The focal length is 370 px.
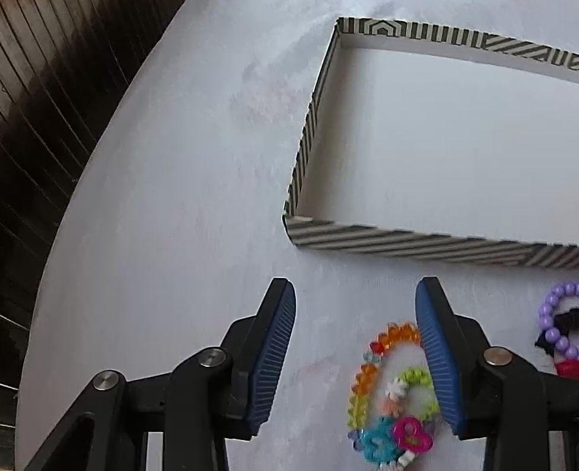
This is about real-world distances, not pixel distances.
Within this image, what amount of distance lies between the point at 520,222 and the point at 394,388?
14.5 cm

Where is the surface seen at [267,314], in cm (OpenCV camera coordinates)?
(-0.7, 2.2, 10.1)

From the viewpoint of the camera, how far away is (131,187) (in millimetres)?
278

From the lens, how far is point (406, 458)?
0.511ft

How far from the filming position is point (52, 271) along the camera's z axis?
0.250 m

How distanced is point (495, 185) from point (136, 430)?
0.260 m

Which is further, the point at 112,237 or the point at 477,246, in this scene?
the point at 112,237

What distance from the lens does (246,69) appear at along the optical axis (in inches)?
12.97

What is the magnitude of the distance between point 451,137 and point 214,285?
0.208m

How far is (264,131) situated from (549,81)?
294 mm

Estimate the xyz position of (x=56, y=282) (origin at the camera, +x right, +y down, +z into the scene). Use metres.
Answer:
(-0.185, 0.042, 0.245)

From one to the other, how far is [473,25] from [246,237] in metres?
0.339

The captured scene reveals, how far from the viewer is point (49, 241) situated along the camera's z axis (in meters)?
0.388

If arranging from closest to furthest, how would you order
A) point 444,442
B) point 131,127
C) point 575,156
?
point 444,442, point 575,156, point 131,127

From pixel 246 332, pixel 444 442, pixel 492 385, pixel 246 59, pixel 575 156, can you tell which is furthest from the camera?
pixel 246 59

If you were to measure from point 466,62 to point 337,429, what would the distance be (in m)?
0.338

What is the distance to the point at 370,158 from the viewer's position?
25.9 centimetres

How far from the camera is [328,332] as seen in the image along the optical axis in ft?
0.678

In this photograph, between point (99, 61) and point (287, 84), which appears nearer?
point (287, 84)

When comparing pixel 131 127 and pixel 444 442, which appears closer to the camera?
pixel 444 442

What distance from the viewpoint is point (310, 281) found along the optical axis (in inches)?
8.77

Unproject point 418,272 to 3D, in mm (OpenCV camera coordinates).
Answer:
(78, 24, 214)

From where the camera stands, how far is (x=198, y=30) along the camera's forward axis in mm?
376
